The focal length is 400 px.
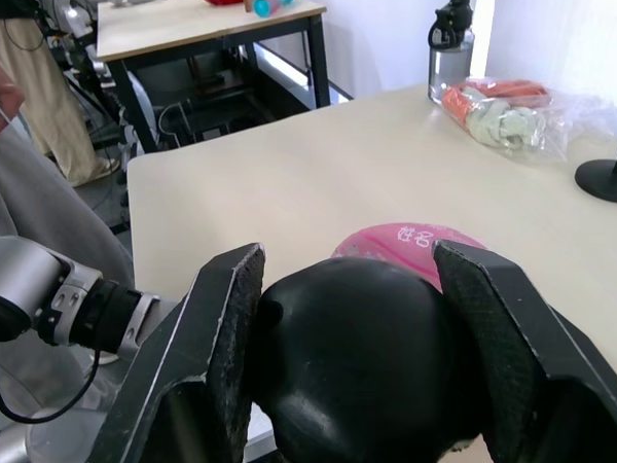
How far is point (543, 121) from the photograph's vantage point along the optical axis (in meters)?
0.610

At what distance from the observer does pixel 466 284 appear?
0.079m

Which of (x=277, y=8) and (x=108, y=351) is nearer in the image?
(x=108, y=351)

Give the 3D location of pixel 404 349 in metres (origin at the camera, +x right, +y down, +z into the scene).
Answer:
(0.017, 0.020, 0.069)

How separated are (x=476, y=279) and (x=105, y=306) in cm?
33.7

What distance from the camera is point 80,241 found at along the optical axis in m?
0.956

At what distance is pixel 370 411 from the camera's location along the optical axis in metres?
0.063

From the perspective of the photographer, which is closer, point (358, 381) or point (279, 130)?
point (358, 381)

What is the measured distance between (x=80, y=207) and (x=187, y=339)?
1.016 metres

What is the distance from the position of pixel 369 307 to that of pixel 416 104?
84.2cm

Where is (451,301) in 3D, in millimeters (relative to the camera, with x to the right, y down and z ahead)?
(31, 15, 85)

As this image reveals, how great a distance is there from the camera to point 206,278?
74 millimetres

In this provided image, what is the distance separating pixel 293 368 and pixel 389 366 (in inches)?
0.64

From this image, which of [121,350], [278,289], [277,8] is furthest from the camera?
[277,8]

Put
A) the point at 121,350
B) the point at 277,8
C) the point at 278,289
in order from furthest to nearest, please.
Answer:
1. the point at 277,8
2. the point at 121,350
3. the point at 278,289

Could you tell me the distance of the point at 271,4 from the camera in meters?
1.435

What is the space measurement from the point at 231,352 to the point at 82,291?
1.057 ft

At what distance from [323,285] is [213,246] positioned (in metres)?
0.516

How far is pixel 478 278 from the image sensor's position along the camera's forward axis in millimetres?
73

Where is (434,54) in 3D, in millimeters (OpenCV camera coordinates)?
(247, -348, 779)

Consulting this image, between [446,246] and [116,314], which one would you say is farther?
[116,314]

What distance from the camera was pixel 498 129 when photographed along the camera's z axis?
640mm

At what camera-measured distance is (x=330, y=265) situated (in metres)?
0.086
